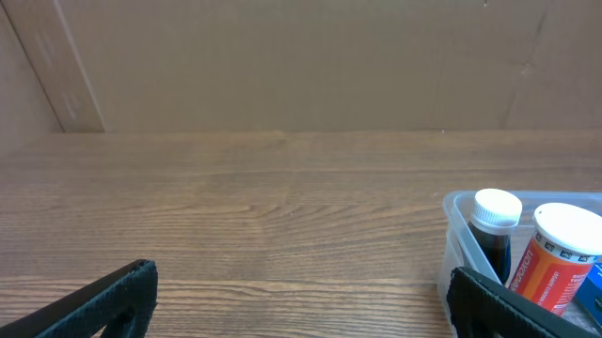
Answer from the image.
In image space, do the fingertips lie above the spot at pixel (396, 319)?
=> yes
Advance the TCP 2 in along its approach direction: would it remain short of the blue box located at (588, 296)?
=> yes
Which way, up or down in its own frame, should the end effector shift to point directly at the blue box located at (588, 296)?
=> down
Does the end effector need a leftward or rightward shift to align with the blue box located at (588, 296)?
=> right
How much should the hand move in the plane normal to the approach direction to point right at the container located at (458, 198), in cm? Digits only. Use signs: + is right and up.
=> (+12.6, -5.6)
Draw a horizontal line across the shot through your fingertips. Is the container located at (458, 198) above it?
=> yes
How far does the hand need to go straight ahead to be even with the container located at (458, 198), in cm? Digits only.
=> 13.9
